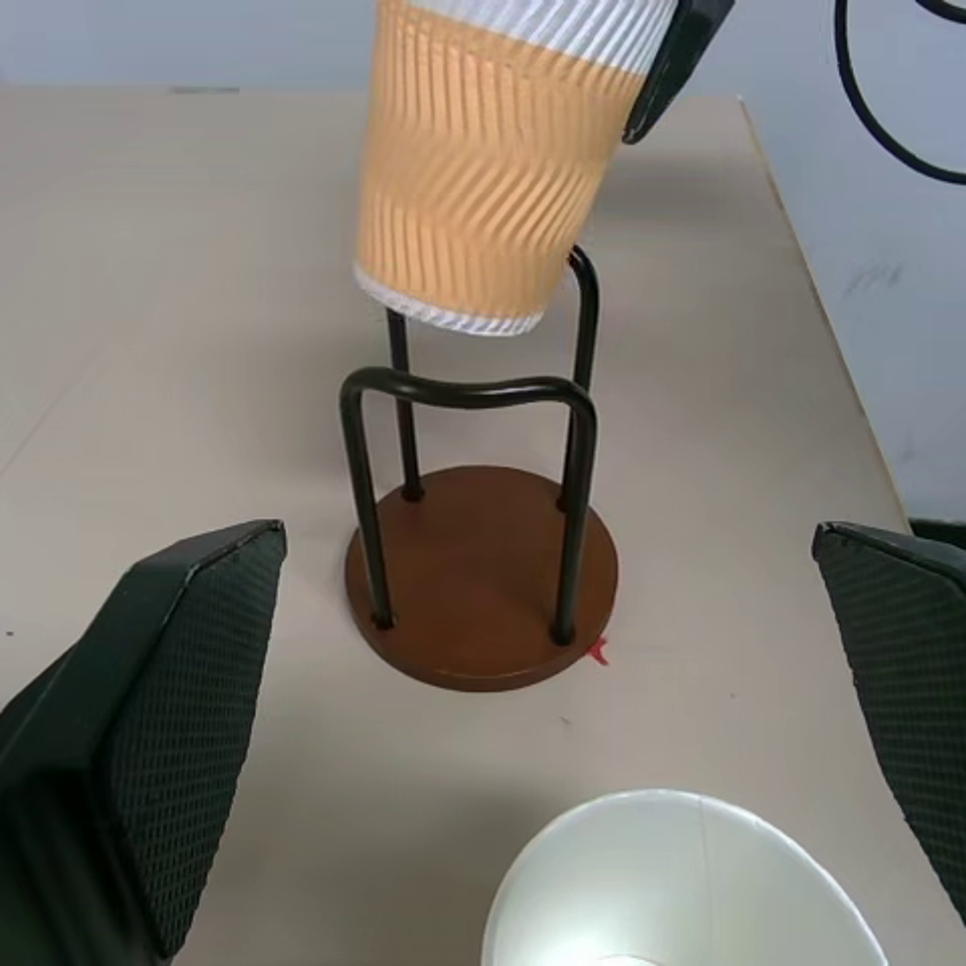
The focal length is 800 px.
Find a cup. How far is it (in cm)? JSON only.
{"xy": [502, 99], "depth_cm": 17.8}
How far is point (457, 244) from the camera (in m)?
0.20
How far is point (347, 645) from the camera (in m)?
0.29
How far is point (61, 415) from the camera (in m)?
0.38
